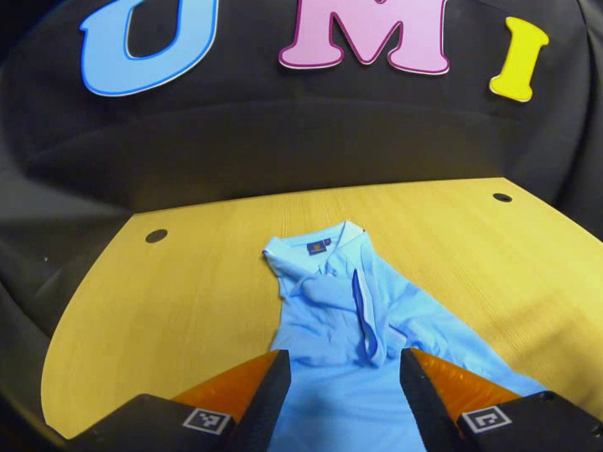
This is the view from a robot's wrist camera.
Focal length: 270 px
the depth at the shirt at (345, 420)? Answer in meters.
0.182 meters.
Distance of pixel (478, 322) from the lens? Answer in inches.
10.1 inches.
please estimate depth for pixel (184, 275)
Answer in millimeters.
419 millimeters.
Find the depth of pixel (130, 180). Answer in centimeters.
54.9 centimeters.
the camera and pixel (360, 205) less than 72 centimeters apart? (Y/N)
Y.
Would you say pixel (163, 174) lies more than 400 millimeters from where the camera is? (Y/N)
Y.
